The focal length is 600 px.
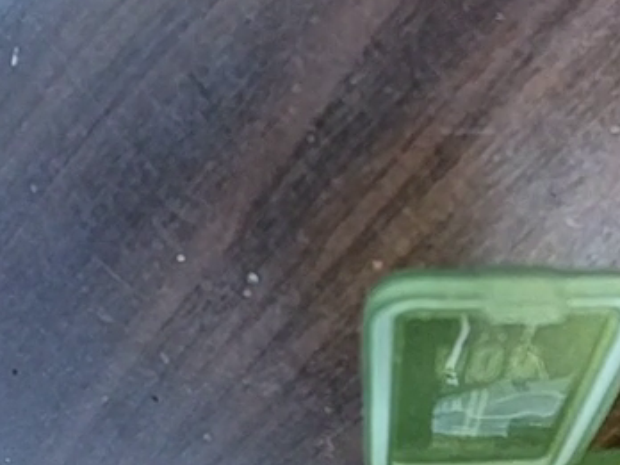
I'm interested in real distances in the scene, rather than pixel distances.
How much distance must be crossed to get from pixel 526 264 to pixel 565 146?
0.068ft

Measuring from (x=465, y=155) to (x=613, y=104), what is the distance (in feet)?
0.088

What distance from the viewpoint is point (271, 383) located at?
4.34 inches

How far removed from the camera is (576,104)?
0.297 ft

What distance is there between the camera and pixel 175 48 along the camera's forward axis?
107mm

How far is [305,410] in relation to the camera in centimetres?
10.9

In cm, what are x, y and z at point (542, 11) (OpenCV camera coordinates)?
(3.8, -3.7, 9.0)

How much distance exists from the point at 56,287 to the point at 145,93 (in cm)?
4.6

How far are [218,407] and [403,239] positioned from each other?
4.9cm

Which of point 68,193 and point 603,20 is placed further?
point 68,193

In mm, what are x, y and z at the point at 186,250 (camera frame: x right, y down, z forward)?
(-23, 3, 111)

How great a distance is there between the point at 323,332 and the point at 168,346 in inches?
1.26

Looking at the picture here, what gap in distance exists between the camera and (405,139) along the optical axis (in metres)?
0.099

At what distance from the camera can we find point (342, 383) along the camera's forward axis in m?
0.107

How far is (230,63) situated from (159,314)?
0.050 meters

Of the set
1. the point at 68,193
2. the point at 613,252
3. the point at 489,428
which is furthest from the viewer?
the point at 68,193

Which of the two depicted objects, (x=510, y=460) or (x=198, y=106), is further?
(x=198, y=106)

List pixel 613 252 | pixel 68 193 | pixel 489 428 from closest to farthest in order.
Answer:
pixel 489 428 < pixel 613 252 < pixel 68 193

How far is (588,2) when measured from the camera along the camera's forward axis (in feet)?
0.287

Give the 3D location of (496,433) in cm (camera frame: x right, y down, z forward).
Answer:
(2.3, 2.5, 6.9)

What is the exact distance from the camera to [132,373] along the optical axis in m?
0.118

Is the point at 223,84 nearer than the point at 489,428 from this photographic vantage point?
No

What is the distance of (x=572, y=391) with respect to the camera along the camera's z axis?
0.204 feet
